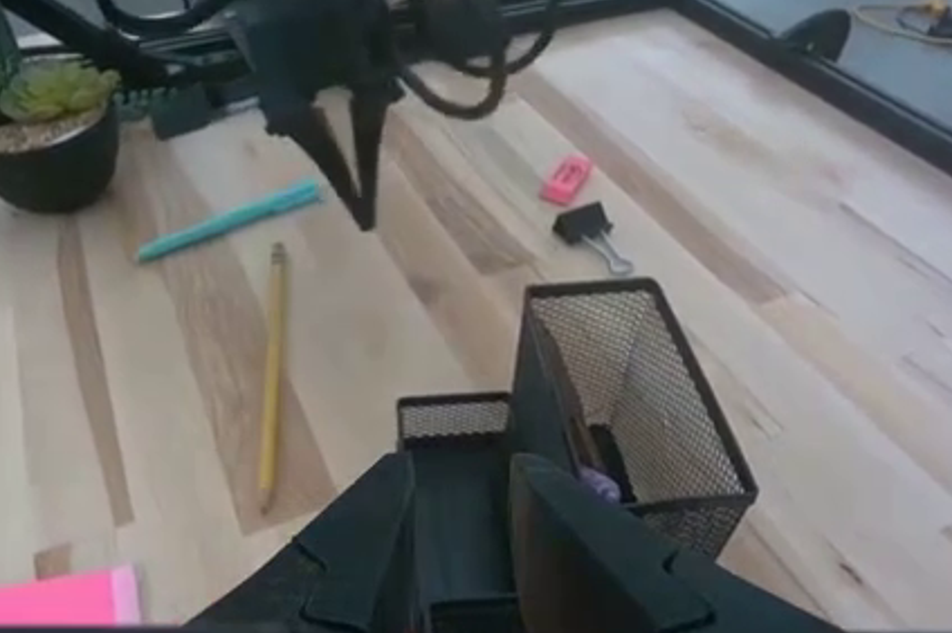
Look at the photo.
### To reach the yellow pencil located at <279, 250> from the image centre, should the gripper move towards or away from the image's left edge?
towards

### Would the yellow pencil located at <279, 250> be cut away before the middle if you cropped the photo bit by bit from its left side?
yes

